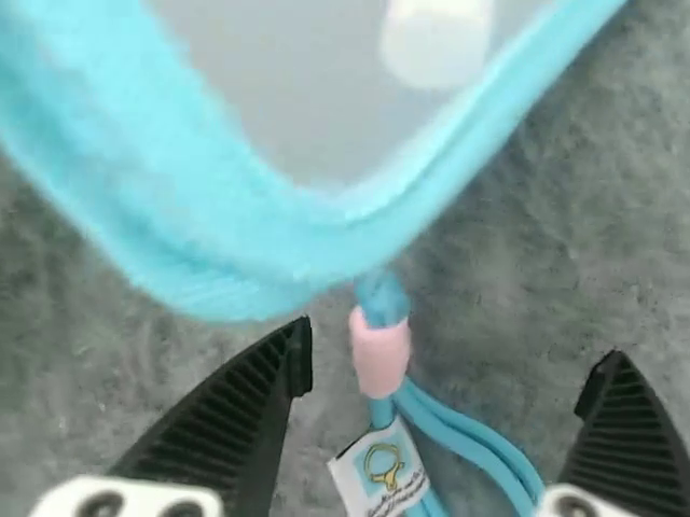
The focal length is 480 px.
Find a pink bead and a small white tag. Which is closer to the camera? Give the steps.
Pink bead: at (382, 350), depth ~ 13.2 cm
Small white tag: at (380, 474), depth ~ 15.5 cm
Comparison: 13.2 < 15.5
Closer to the camera: pink bead
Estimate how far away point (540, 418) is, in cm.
16.4
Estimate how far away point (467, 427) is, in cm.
15.8
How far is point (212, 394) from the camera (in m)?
0.10
